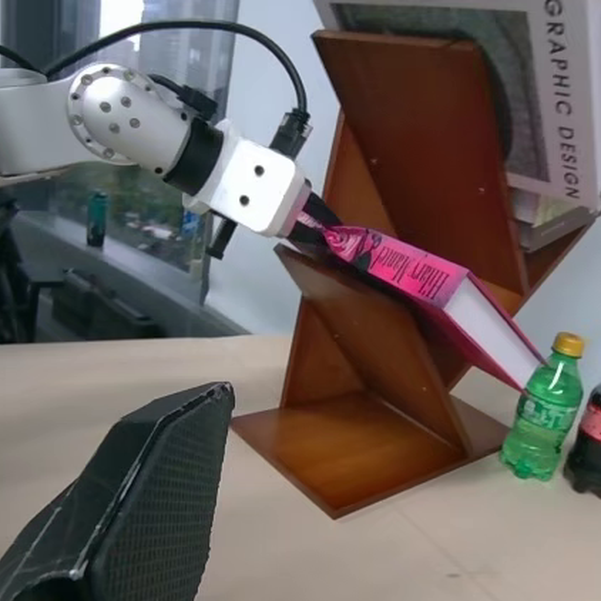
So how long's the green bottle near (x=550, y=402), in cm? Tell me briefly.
In real life, the green bottle near (x=550, y=402) is about 15.9 cm long.
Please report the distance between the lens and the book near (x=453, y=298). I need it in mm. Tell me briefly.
The book near (x=453, y=298) sits 375 mm from the camera.
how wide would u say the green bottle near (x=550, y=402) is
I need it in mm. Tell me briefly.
Measured across, the green bottle near (x=550, y=402) comes to 55 mm.
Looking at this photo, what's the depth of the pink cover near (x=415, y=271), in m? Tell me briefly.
The distance between the lens and the pink cover near (x=415, y=271) is 0.398 m.
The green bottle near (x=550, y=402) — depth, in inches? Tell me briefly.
The camera sees the green bottle near (x=550, y=402) at a depth of 22.1 in.
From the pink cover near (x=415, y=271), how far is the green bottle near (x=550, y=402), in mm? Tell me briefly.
Between the pink cover near (x=415, y=271) and the green bottle near (x=550, y=402), the distance is 248 mm.
